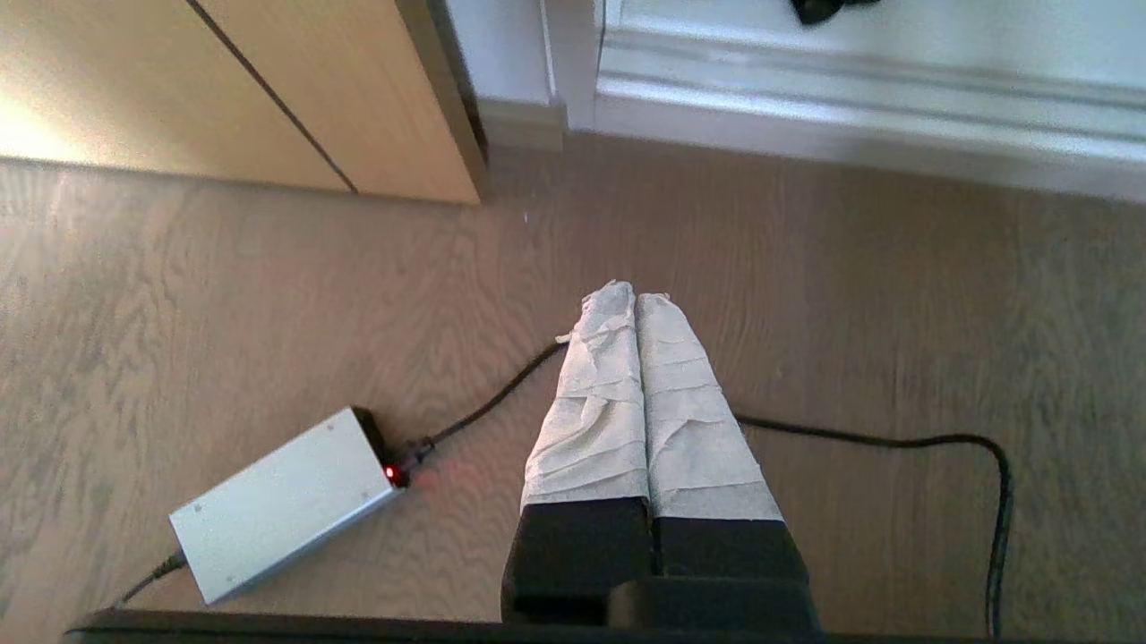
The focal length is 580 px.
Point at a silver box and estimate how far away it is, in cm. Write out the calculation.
Location: (316, 484)
Edge pixels: (188, 561), (373, 450)
Span in the image = sqrt((373 - 188)^2 + (561 - 450)^2) = 216 px
Physical span: about 20.6 cm
Depth = focal length * physical span / span in the image = 580 * 20.6 / 216 = 55.3 cm
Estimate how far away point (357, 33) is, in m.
0.41
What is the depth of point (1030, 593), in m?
0.58
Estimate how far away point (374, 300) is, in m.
0.66
